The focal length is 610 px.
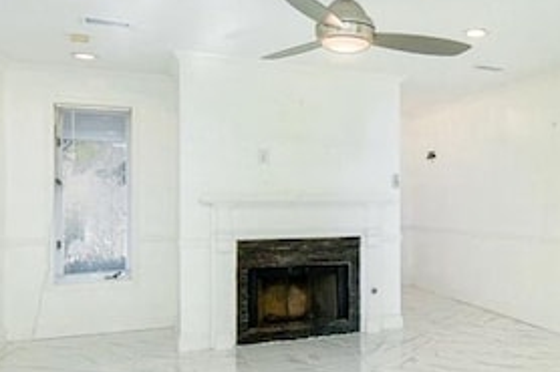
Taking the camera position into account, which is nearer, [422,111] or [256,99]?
[256,99]

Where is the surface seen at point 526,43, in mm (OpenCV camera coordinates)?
(1868, -1093, 4415)

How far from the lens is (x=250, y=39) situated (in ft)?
15.4

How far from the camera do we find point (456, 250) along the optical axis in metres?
6.98

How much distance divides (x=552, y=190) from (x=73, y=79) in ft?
14.5

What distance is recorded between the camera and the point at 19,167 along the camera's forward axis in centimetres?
591

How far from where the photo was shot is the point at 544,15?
3778 mm

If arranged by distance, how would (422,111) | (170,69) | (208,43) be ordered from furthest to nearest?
(422,111)
(170,69)
(208,43)

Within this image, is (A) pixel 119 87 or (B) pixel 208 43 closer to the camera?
(B) pixel 208 43

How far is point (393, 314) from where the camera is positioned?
220 inches

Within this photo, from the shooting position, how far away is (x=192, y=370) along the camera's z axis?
4.56m

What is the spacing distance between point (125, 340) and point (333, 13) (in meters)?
3.79

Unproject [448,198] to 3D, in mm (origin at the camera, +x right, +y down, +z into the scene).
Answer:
(2060, 143, 7209)

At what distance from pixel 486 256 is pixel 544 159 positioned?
1.43 m

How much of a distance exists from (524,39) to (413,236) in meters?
4.19

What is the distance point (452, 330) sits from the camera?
17.6 ft

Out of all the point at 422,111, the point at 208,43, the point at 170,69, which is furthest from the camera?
the point at 422,111

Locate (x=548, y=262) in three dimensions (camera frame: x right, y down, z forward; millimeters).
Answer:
(2490, 705, 5253)

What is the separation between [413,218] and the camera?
8113 mm

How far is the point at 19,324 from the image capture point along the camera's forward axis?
5826 mm

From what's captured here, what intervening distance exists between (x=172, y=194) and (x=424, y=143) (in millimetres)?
3383

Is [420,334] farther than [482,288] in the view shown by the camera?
No

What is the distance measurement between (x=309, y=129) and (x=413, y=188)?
3.11 metres
